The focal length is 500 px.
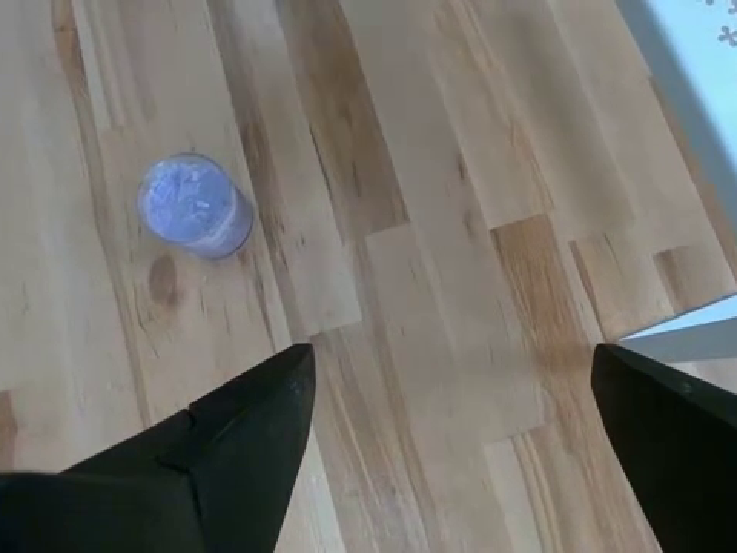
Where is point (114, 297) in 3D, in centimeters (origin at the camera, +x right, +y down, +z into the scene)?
(-15.1, 1.3, 31.4)

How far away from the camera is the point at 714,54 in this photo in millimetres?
147

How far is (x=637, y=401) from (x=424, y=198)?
236 mm

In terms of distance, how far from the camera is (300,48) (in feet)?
1.11

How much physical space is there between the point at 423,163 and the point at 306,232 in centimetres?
8.5

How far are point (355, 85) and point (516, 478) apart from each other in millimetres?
262

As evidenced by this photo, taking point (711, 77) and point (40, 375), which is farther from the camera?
point (40, 375)

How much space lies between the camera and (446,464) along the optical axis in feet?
0.90

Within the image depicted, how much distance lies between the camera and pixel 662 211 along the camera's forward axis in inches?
11.50

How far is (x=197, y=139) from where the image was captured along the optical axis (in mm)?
331

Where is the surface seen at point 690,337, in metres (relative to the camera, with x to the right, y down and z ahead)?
(0.136, 0.026, 0.197)

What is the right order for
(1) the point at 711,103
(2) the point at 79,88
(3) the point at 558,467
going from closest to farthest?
1. (1) the point at 711,103
2. (3) the point at 558,467
3. (2) the point at 79,88

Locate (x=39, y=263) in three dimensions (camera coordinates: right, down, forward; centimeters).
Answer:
(-20.0, -0.8, 32.3)

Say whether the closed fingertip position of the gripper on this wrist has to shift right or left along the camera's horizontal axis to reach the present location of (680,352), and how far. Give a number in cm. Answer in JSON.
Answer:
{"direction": "right", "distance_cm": 11.8}

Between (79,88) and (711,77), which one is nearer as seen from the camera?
(711,77)

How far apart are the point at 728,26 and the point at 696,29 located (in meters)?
0.01

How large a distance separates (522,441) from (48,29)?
1.339 feet

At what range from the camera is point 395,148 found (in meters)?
0.32

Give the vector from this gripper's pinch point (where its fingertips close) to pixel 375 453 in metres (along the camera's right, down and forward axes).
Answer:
(-0.017, 0.081, 0.173)

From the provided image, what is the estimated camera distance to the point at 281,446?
8.7 cm

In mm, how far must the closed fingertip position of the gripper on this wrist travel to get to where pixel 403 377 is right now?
185

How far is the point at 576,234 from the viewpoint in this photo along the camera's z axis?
29.5 cm

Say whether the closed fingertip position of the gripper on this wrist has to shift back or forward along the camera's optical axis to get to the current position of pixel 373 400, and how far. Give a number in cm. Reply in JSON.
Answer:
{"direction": "forward", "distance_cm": 17.9}

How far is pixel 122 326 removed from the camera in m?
0.31

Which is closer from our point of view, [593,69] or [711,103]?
[711,103]

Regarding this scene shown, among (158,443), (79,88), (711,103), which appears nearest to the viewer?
(158,443)
